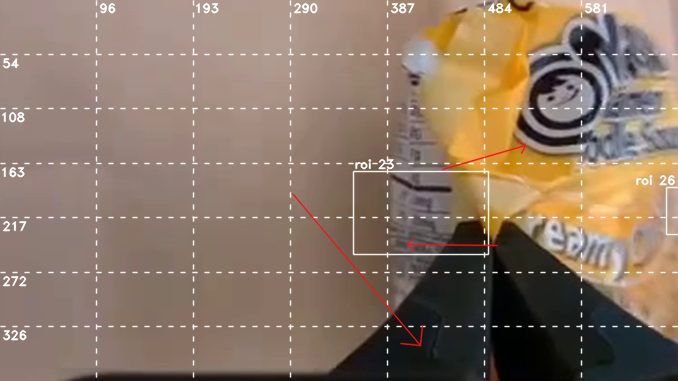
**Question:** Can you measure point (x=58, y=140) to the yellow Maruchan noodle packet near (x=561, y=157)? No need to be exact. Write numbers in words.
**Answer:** eleven centimetres

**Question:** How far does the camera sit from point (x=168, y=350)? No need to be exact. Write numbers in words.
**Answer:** fifteen centimetres

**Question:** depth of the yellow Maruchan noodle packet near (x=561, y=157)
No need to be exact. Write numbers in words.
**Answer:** eleven centimetres

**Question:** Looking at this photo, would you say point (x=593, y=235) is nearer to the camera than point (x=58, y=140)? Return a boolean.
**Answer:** true

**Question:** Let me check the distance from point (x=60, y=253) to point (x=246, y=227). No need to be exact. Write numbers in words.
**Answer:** four centimetres

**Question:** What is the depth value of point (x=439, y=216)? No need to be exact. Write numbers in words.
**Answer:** eleven centimetres

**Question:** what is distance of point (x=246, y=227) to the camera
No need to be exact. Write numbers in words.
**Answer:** sixteen centimetres

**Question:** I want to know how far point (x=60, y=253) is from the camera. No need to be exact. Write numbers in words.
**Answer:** fourteen centimetres

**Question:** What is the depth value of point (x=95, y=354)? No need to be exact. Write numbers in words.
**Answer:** fourteen centimetres

